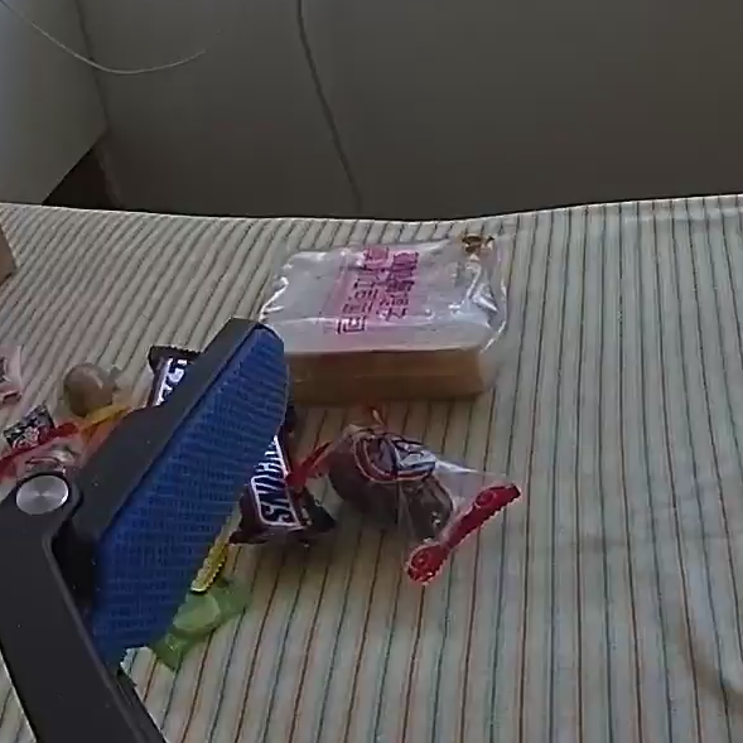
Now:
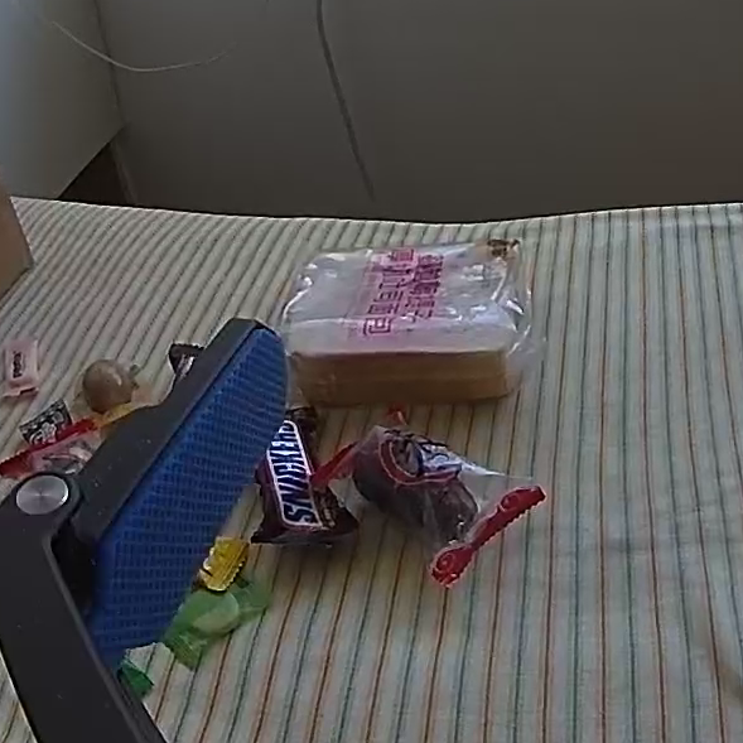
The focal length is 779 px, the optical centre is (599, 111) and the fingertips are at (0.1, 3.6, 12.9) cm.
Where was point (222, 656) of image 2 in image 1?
[203, 657]
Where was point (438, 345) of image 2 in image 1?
[413, 342]
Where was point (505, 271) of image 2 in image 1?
[479, 268]
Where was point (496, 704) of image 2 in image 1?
[473, 702]
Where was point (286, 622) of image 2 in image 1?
[265, 622]
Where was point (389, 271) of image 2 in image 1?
[364, 270]
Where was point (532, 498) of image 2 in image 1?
[508, 496]
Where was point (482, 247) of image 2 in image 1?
[457, 244]
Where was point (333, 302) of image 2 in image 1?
[308, 301]
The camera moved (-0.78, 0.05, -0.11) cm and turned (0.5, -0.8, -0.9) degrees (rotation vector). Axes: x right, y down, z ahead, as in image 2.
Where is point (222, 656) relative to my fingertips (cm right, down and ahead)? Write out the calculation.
In image 1: (203, 657)
Lens distortion: too large to triangulate
Depth ~ 19.8 cm
Right of the camera ~ -13.2 cm
Down from the camera ~ 19.1 cm
Offset = (right, down, depth) - fingertips = (-13.2, 19.1, 19.8) - (0.1, 3.6, 12.9) = (-13.3, 15.5, 6.9) cm
Is that point where the fingertips would close? no
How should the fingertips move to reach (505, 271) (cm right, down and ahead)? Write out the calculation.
In image 1: (479, 268)
Lens distortion: small
With the camera's turn undone = (479, 268) rotated by (-0.5, 0.8, 0.9) degrees = (487, 273)
Disparity in x = 487 - 505 = -18 px
Pixels from centre = 487 - 599 = -112 px
Depth = (focal length * move right - pixels from centre * move ahead) / disparity = (779 * (-0.78) - (-112) * (-0.11)) / (-18) = (-607.62 - 12.32) / (-18) = -619.94 / (-18) = 34.4 cm
Right of the camera ~ -4.3 cm
Down from the camera ~ 7.2 cm
Offset = (right, down, depth) - fingertips = (-4.3, 7.2, 34.4) - (0.1, 3.6, 12.9) = (-4.4, 3.6, 21.5) cm
Is that point where the fingertips would close? no
